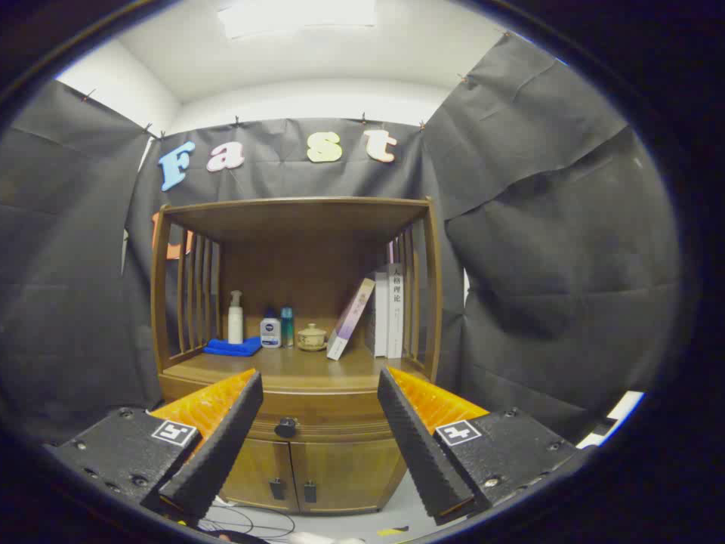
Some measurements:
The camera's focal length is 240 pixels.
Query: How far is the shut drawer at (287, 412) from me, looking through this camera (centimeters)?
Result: 35.0 cm
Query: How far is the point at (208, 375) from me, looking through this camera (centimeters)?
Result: 37.1 cm
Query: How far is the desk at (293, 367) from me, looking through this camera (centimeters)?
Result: 49.3 cm
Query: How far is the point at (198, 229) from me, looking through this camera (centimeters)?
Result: 49.3 cm
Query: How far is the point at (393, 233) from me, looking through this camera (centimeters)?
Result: 66.1 cm
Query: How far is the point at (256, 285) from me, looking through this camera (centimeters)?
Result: 70.3 cm
